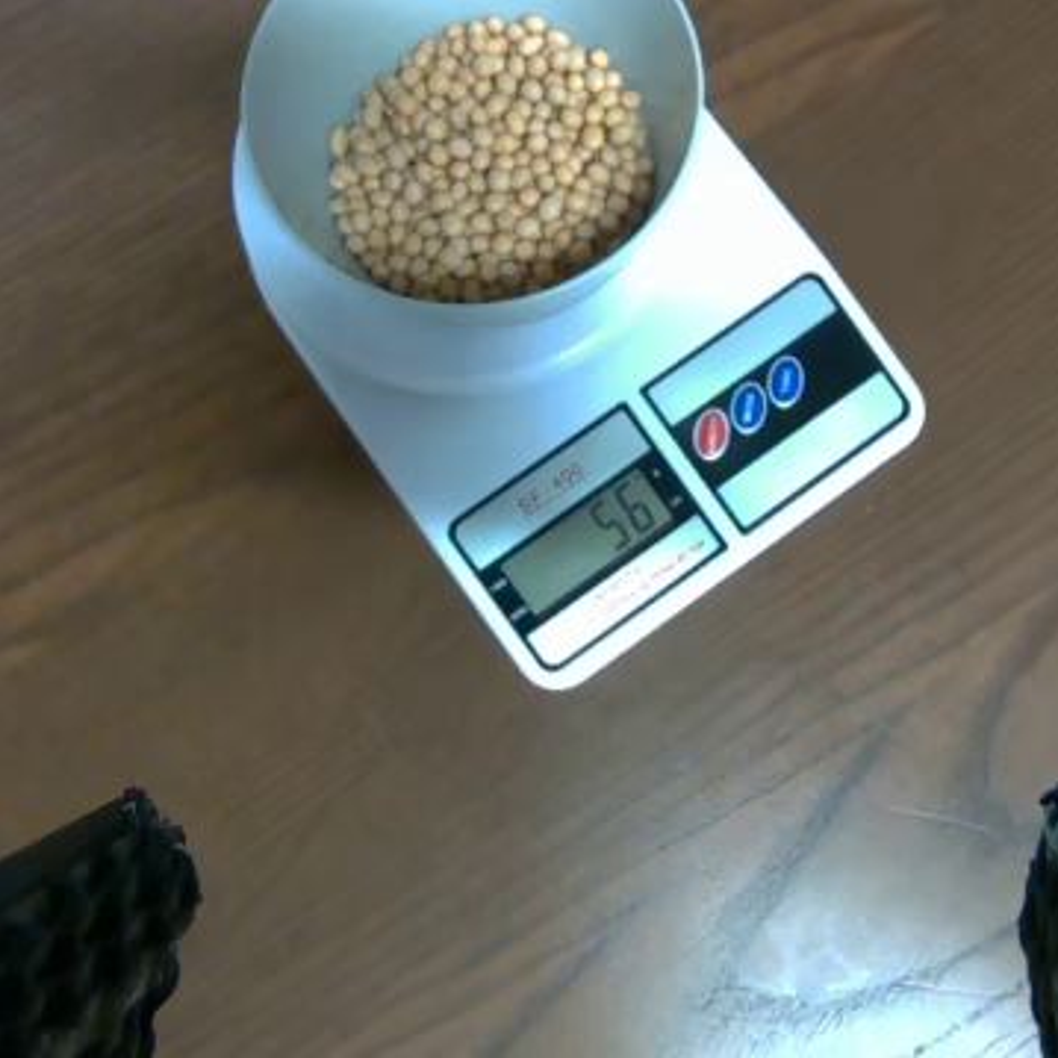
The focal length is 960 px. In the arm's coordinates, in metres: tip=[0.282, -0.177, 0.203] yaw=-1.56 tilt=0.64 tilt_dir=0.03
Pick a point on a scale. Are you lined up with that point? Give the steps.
Scale: pixel (800, 260)
Where the gripper would land if it went straight down: (619, 755)
Offset right in the image ≈ 0.057 m
Offset up in the image ≈ 0.154 m
Image right, in the arm's axes = (cos(yaw), sin(yaw)) = (cos(-1.56), sin(-1.56)) = (0.011, -1.000)
Image up, in the arm's axes = (-sin(yaw), cos(yaw)) = (1.000, 0.011)
Move = offset right * image right + offset up * image up = 0.057 * (0.011, -1.000) + 0.154 * (1.000, 0.011) = (0.155, -0.055) m
Target = tip + move = (0.282, -0.177) + (0.155, -0.055) = (0.437, -0.232) m
Length of the move = sqrt(0.155^2 + (-0.055)^2) = 0.164 m
Lined up (within 0.02 m)? 0.164 >= 0.02, so no
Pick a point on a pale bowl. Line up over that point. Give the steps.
Pale bowl: pixel (293, 145)
Where the gripper would land if it went straight down: (619, 755)
Offset right in the image ≈ -0.090 m
Offset up in the image ≈ 0.167 m
Image right, in the arm's axes = (cos(yaw), sin(yaw)) = (cos(-1.56), sin(-1.56)) = (0.011, -1.000)
Image up, in the arm's axes = (-sin(yaw), cos(yaw)) = (1.000, 0.011)
Move = offset right * image right + offset up * image up = -0.090 * (0.011, -1.000) + 0.167 * (1.000, 0.011) = (0.166, 0.092) m
Target = tip + move = (0.282, -0.177) + (0.166, 0.092) = (0.448, -0.085) m
Length of the move = sqrt(0.166^2 + 0.092^2) = 0.190 m
Already lined up (within 0.02 m)? 0.190 >= 0.02, so no
